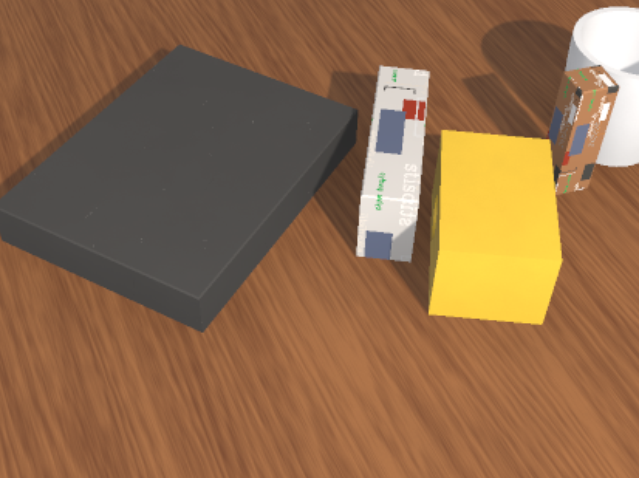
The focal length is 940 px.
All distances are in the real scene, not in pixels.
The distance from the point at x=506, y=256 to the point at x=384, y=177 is 77 millimetres.
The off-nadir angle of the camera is 43°.
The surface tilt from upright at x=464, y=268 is 0°.
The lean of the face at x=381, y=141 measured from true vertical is 90°.
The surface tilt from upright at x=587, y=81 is 89°.
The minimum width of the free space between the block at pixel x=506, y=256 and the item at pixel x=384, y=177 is 9 millimetres.
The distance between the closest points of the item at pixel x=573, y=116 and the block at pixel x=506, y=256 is 14 millimetres.
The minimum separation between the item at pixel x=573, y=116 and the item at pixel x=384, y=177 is 69 millimetres.
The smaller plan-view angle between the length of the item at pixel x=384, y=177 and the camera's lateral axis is 83°.
